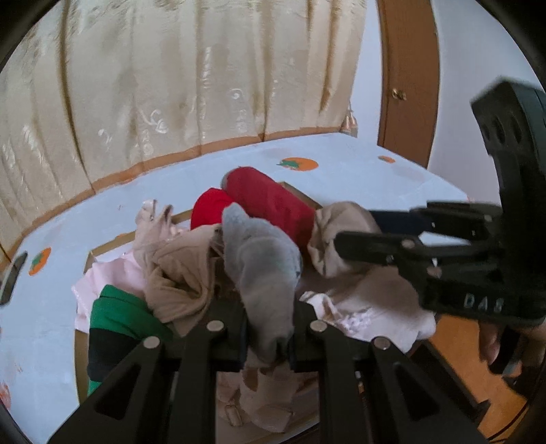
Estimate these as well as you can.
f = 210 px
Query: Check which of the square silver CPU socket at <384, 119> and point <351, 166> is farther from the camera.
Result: not in frame
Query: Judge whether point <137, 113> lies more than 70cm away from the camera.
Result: no
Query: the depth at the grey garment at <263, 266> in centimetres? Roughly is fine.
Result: 10
